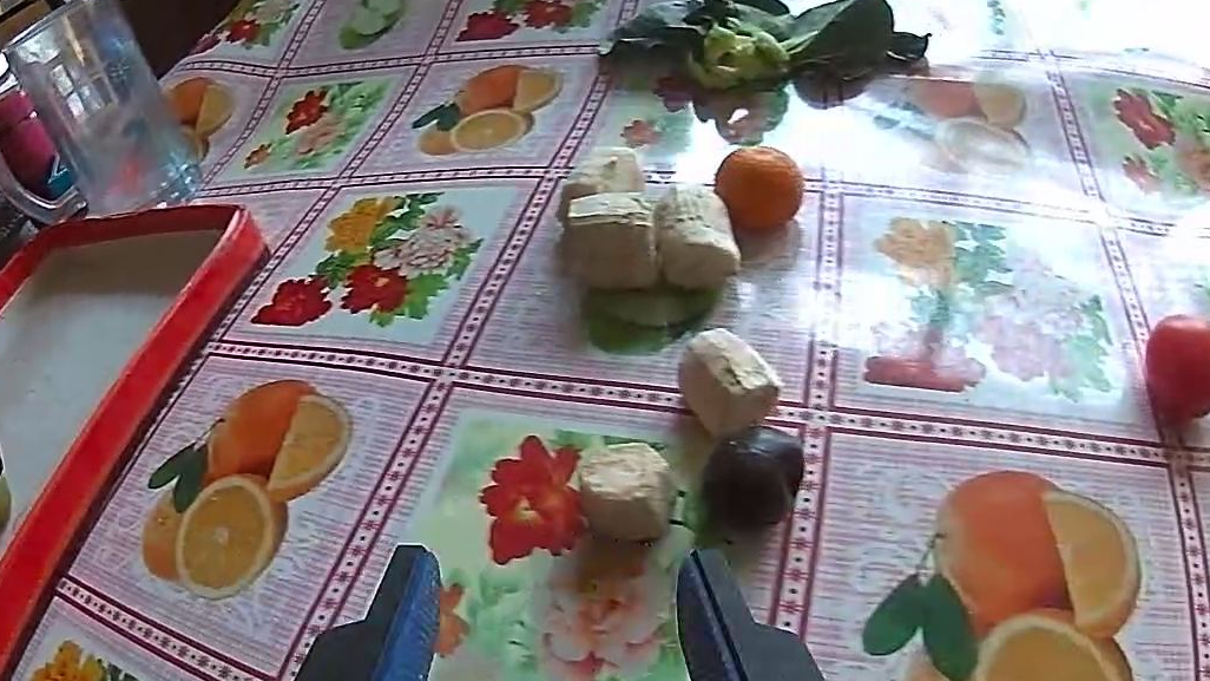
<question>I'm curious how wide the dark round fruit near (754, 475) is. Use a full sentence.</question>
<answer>A gripper closing on the dark round fruit near (754, 475) needs an opening of about 2.6 centimeters.</answer>
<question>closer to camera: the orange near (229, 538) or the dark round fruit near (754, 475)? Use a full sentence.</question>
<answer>Between the orange near (229, 538) and the dark round fruit near (754, 475), the one that comes first in depth is the dark round fruit.</answer>
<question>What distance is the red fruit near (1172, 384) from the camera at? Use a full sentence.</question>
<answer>Measured from the camera, the red fruit near (1172, 384) is 16.6 centimeters away.</answer>
